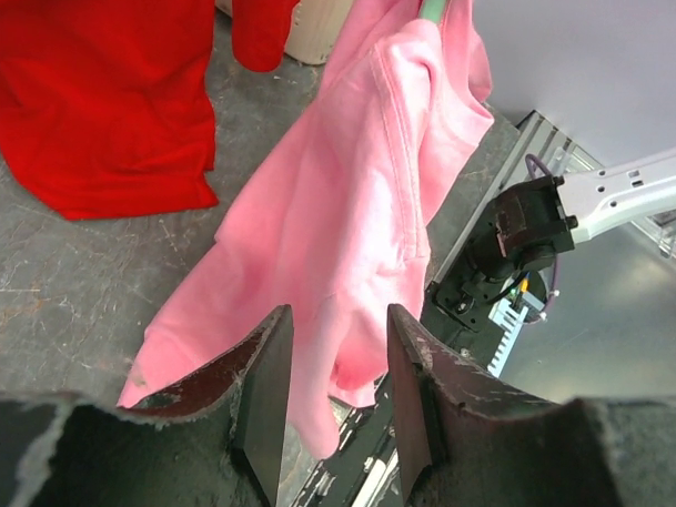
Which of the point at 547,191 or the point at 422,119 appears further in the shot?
the point at 547,191

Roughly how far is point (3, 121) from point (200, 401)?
48.9 cm

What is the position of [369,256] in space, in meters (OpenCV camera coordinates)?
(0.015, 0.002, 0.204)

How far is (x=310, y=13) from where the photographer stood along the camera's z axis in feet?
1.737

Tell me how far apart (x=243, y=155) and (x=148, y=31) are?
161 mm

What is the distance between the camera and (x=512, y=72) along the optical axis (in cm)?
70.0

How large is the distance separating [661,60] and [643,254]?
11.23 inches

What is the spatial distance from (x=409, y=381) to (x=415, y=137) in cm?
13.6

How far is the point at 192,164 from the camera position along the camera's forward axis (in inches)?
18.67

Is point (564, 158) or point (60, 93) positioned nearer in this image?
point (60, 93)

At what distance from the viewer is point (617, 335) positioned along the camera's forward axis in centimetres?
59.1

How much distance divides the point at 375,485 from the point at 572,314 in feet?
1.163

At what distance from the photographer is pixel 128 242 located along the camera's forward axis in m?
0.441

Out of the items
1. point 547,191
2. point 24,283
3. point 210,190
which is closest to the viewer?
point 24,283

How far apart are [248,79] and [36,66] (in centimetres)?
23.1

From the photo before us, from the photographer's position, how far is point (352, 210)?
20.5cm

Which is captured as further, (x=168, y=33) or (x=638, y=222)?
(x=638, y=222)

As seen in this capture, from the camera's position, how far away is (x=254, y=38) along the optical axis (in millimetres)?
416

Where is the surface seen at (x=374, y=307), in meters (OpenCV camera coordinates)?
(0.018, 0.026, 0.211)

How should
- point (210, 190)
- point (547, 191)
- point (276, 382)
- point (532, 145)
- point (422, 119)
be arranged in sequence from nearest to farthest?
point (276, 382)
point (422, 119)
point (547, 191)
point (210, 190)
point (532, 145)

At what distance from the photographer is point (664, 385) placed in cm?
58.0

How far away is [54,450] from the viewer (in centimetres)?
3.2

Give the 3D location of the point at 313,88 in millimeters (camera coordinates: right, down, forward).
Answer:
(-33, -228, 597)
